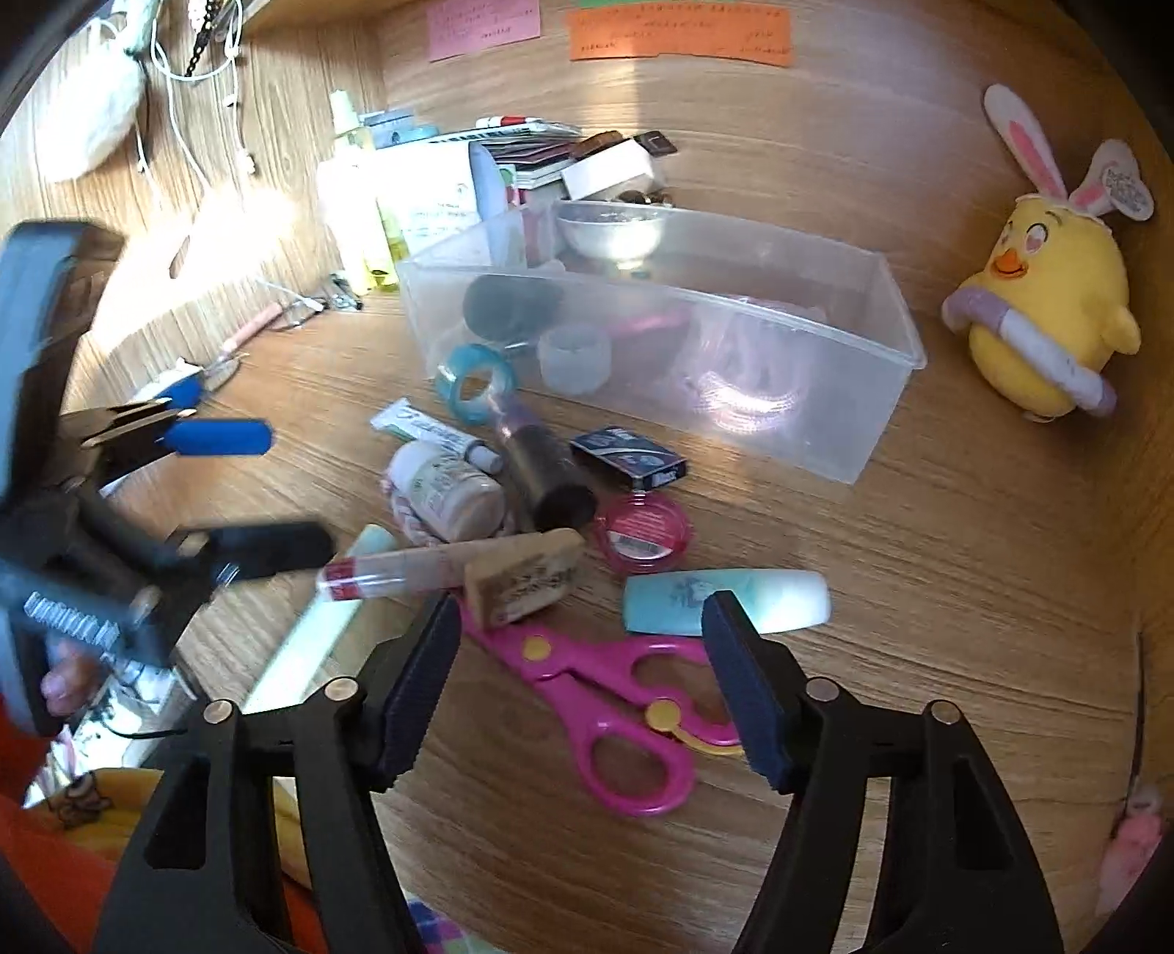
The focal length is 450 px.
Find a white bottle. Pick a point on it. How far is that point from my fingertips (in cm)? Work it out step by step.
Where the fingertips would meet: pixel (581, 612), depth ≈ 12.9 cm
White bottle: pixel (454, 498), depth ≈ 16.0 cm
Ahead = object depth - fingertip depth = 16.0 - 12.9 = 3.1 cm
Right of the fingertips ≈ -4.6 cm
Down from the fingertips ≈ -3.3 cm
Straight-line distance = sqrt(ahead^2 + right^2 + down^2) = sqrt(3.1^2 + (-4.6)^2 + (-3.3)^2) = 6.5 cm
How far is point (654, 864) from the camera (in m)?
0.094
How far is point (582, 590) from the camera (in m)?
0.162
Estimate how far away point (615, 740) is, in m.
0.122
